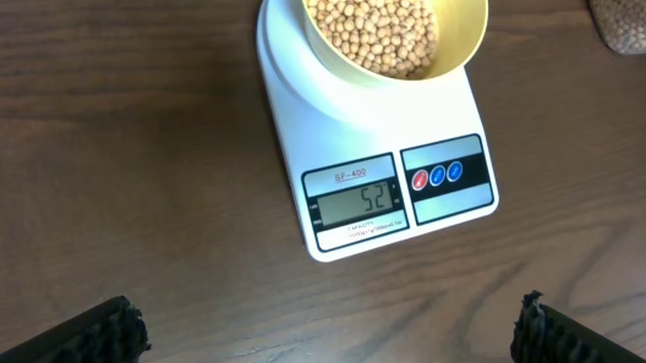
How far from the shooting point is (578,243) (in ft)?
1.06

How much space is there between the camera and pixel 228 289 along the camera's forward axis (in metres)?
0.26

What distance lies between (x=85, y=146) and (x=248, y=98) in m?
0.11

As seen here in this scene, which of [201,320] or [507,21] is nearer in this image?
[201,320]

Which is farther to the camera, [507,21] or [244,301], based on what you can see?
[507,21]

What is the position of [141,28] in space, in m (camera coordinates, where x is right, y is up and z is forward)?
(-0.128, 0.108, 0.282)

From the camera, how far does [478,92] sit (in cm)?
32.9

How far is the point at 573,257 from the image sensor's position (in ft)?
1.05

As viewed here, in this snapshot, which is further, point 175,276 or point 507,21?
point 507,21

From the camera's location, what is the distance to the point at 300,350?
263 millimetres

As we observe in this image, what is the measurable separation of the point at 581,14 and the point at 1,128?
18.85 inches

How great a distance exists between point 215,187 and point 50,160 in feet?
0.34

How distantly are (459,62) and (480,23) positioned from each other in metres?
0.03

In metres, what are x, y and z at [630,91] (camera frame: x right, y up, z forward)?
(0.290, 0.085, 0.364)

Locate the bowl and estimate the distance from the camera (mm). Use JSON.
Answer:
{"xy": [390, 21], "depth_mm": 274}

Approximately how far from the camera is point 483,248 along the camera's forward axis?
0.998 feet

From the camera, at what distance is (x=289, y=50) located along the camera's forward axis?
25.7 centimetres

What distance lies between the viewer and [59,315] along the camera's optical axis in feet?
0.79
